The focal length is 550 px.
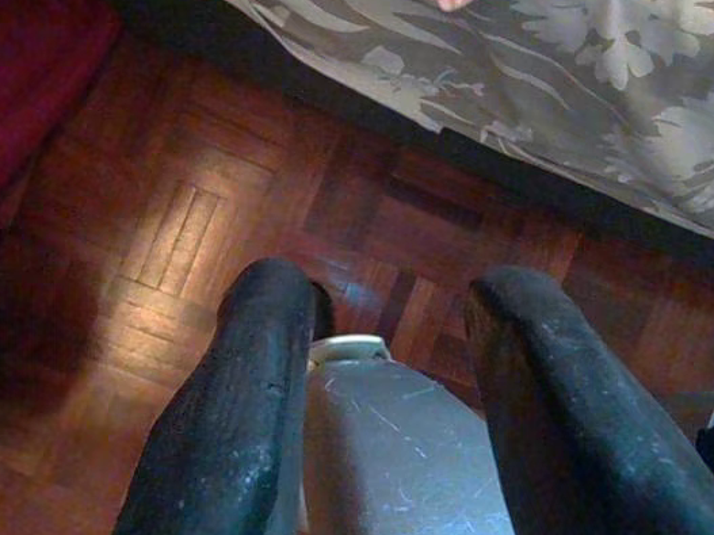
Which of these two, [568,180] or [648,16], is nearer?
[648,16]

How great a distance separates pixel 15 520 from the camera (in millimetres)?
624

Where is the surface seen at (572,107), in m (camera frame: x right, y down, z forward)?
(0.143, -0.106, 0.363)

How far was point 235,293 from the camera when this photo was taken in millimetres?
90

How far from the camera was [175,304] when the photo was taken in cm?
63.2

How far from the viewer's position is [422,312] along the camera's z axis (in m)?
0.670

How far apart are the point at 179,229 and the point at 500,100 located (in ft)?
1.297

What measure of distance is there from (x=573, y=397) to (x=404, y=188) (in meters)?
0.604

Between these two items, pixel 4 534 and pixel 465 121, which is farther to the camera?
pixel 4 534

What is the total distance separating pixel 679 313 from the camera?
2.334ft

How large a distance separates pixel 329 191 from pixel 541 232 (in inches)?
10.51

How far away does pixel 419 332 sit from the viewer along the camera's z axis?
671 millimetres

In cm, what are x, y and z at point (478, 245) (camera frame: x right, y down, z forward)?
(14.8, -2.6, 67.1)

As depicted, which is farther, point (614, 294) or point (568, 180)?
point (614, 294)

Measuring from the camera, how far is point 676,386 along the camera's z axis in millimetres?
714

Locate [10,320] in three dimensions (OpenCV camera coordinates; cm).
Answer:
(-39.5, 6.0, 61.1)

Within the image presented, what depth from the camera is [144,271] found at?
0.626m

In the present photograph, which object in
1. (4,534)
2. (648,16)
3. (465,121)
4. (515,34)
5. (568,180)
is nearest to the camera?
(648,16)

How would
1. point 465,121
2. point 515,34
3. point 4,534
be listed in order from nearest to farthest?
1. point 515,34
2. point 465,121
3. point 4,534

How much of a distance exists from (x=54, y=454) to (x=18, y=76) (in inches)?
16.41

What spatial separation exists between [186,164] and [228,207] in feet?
0.225

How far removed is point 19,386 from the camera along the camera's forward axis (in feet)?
2.025

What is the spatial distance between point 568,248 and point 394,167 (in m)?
0.242
